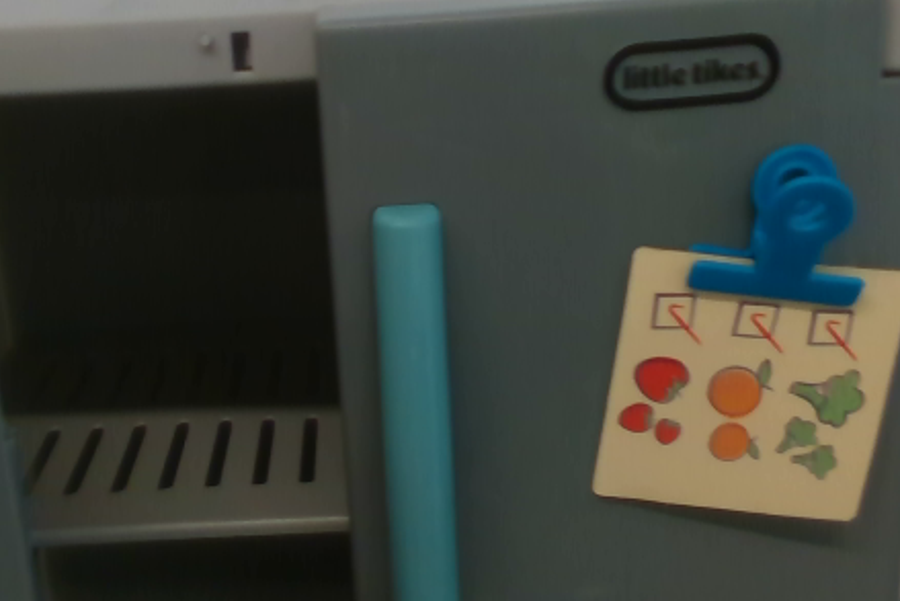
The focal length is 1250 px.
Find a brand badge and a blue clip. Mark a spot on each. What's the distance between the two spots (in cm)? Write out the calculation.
Brand badge: pixel (693, 72), depth ≈ 31.6 cm
Blue clip: pixel (790, 232), depth ≈ 31.8 cm
Difference in the image plane ≈ 4.7 cm
Depth difference = 31.8 - 31.6 = 0.2 cm
Straight-line distance = √(difference in the image plane² + depth difference²) = √(4.7² + 0.2²) = 4.7 cm
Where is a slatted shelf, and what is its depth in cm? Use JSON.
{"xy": [183, 468], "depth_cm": 46.3}
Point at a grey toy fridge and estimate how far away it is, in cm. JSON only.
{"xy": [347, 27], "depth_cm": 31.7}
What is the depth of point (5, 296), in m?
0.57
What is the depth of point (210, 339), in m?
0.57
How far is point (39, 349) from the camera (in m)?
0.58
